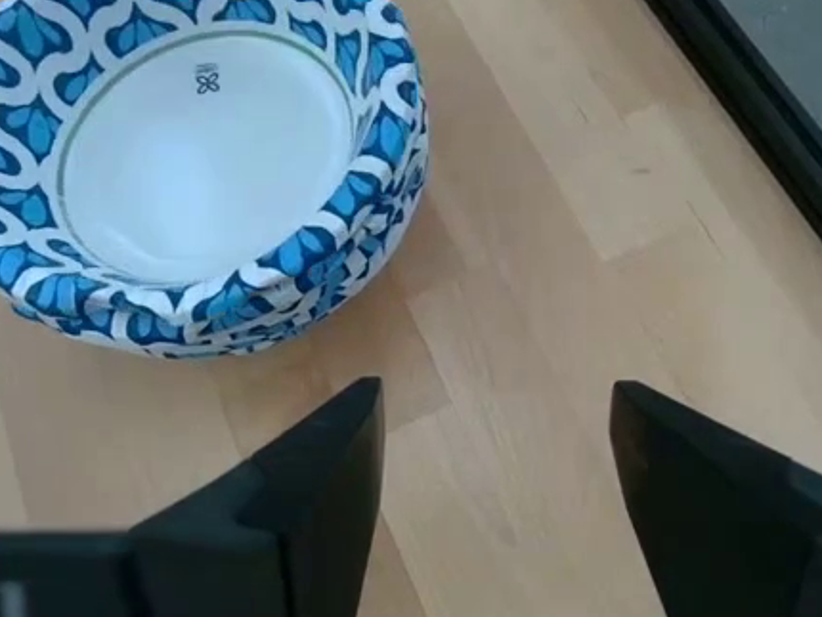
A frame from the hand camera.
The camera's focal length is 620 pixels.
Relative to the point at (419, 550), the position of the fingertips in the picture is higher.
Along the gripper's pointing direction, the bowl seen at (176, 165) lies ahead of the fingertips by 18.4 cm.
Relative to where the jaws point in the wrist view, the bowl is 2.3 cm up.
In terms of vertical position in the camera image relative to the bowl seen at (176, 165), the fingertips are further down.
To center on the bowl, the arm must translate left.
